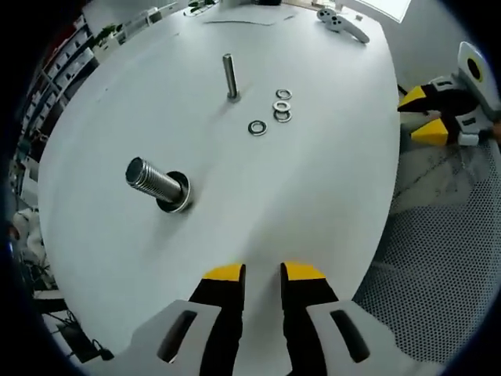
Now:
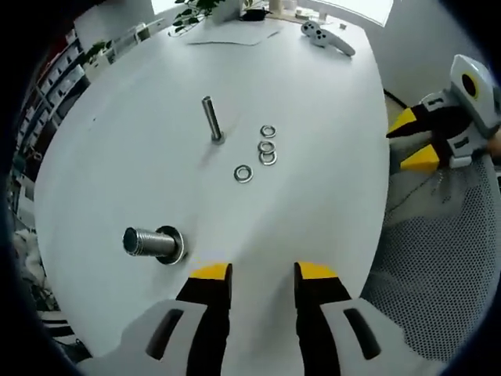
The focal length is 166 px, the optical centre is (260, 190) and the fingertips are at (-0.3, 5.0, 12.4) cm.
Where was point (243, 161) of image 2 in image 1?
[258, 117]
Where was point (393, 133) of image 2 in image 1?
[404, 107]
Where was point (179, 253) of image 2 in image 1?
[183, 200]
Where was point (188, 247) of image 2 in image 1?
[193, 194]
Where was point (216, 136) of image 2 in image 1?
[232, 94]
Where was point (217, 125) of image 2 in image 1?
[234, 83]
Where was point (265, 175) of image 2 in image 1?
[280, 131]
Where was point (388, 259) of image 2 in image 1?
[392, 249]
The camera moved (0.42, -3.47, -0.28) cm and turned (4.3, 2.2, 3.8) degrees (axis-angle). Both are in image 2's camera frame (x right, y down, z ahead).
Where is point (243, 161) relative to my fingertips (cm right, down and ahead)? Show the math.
In image 1: (258, 117)
Lens distortion: too large to triangulate
Estimated depth ≈ 17.5 cm
Right of the camera = (x − centre x) × depth / focal length = (243 − 260) × 17.5 / 166 = -1.8 cm
Down from the camera = (y − centre y) × depth / focal length = (161 − 190) × 17.5 / 166 = -3.1 cm
Offset = (right, down, depth) − fingertips = (-1.8, -3.1, 17.5) − (-0.3, 5.0, 12.4) = (-1.5, -8.1, 5.1) cm
Would the fingertips close on that exact spot? no
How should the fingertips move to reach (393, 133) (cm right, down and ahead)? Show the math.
In image 1: (404, 107)
Lens distortion: too large to triangulate
Estimated depth ≈ 14.0 cm
Right of the camera ≈ 15.7 cm
Down from the camera ≈ -6.8 cm
Offset = (right, down, depth) − fingertips = (15.7, -6.8, 14.0) − (-0.3, 5.0, 12.4) = (16.0, -11.8, 1.6) cm
Would the fingertips close on that exact spot? no
